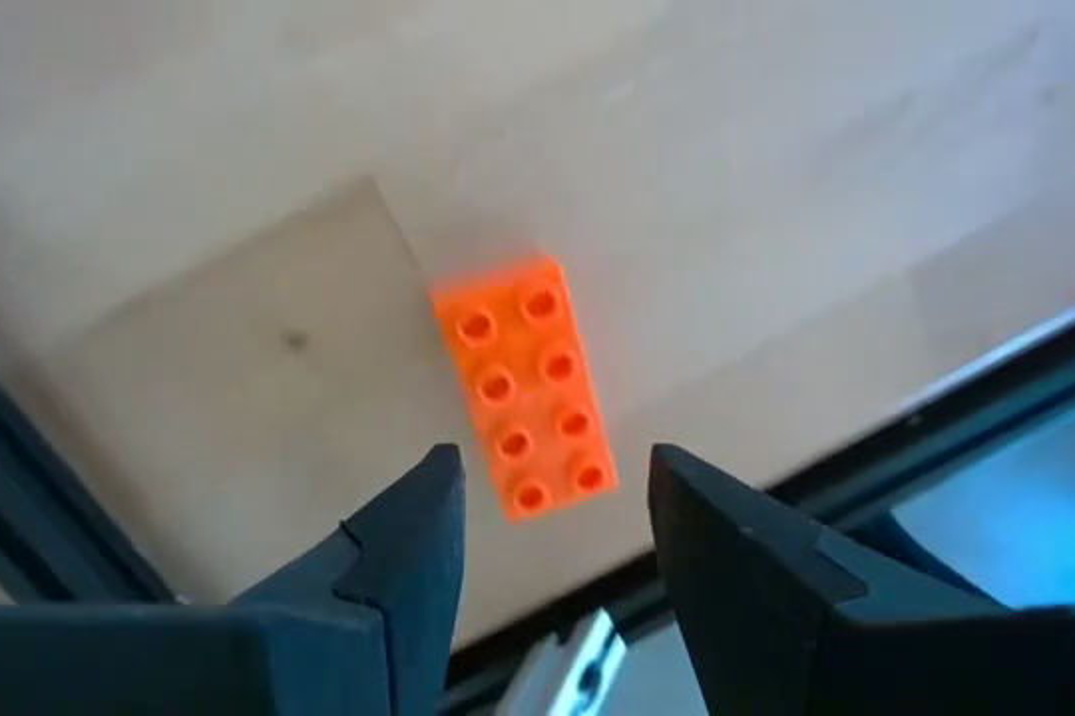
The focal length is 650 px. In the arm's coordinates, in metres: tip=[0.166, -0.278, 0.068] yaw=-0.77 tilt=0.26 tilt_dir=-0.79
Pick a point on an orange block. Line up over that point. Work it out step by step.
Orange block: pixel (526, 384)
Where the gripper would land: (465, 360)
Gap right in the picture ~ 0.015 m
Gap up in the picture ~ -0.007 m
Picture right, in the arm's axes = (cos(yaw), sin(yaw)) = (cos(-0.77), sin(-0.77)) = (0.718, -0.696)
Picture up, in the arm's axes = (-sin(yaw), cos(yaw)) = (0.696, 0.718)
Move = gap right * picture right + gap up * picture up = 0.015 * (0.718, -0.696) + (-0.007) * (0.696, 0.718) = (0.006, -0.015) m
New position = tip + move = (0.166, -0.278) + (0.006, -0.015) = (0.172, -0.293) m
Distance to move = sqrt(0.006**2 + (-0.015)**2) = 0.016 m
Lined up to begin with (within 0.02 m)? 0.016 < 0.02, so yes
